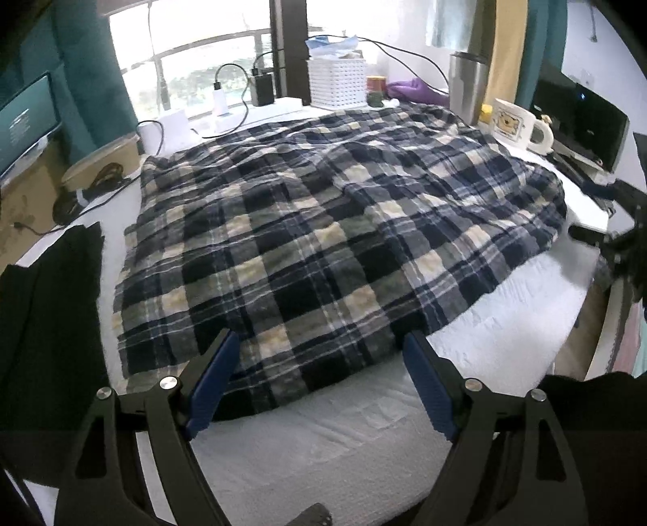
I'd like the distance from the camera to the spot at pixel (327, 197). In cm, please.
16.7 cm.
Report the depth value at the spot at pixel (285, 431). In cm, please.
About 9.7 cm.
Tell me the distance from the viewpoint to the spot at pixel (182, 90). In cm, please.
129.8 cm, roughly.
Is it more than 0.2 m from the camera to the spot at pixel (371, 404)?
no
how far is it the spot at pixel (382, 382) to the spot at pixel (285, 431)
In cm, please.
5.2 cm
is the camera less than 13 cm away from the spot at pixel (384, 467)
yes
